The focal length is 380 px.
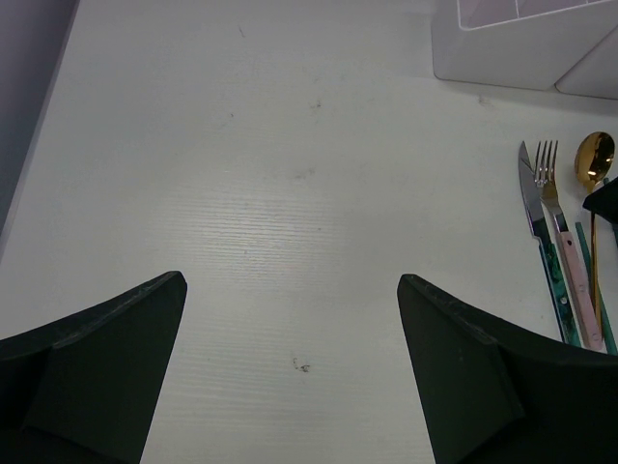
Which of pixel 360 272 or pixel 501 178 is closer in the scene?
pixel 360 272

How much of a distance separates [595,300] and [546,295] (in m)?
0.048

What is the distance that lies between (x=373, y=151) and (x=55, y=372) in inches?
14.45

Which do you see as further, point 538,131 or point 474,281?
point 538,131

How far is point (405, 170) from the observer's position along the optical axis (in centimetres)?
39.4

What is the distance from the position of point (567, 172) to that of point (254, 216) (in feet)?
1.117

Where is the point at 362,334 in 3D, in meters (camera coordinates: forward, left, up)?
(0.341, -0.053, -0.088)

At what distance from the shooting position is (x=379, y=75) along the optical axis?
43.0cm

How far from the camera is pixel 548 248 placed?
0.373 metres

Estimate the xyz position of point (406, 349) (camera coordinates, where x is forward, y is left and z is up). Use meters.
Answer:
(0.340, -0.092, -0.100)

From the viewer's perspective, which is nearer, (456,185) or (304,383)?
(304,383)

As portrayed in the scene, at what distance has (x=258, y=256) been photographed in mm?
357

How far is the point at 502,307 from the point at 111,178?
0.401 meters

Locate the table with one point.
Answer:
(241, 193)

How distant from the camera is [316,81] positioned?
0.422 meters

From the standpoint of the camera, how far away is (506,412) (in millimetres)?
71

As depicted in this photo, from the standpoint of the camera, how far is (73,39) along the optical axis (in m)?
0.422

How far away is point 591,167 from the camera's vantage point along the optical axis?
14.90 inches
